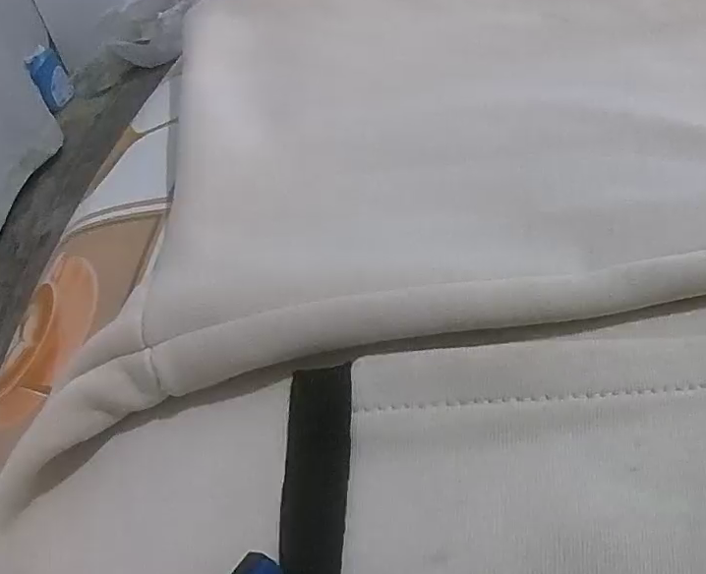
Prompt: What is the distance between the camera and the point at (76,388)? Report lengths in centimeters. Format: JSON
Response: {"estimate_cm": 13.9}

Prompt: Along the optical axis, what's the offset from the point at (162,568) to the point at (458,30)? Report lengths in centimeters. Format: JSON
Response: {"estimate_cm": 9.1}

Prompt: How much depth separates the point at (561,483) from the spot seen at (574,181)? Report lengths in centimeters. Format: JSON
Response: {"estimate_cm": 5.1}

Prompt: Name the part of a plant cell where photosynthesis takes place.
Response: The chloroplast

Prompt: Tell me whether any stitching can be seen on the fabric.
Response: Yes, there is.

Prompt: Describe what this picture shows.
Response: A close-up of off-white fabric with a folded edge, a line of stitching and a black stripe, lying over a surface with an orange and brown printed design.

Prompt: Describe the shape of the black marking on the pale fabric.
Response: A long, straight strip

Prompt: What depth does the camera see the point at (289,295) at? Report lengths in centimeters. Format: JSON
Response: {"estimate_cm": 14.5}

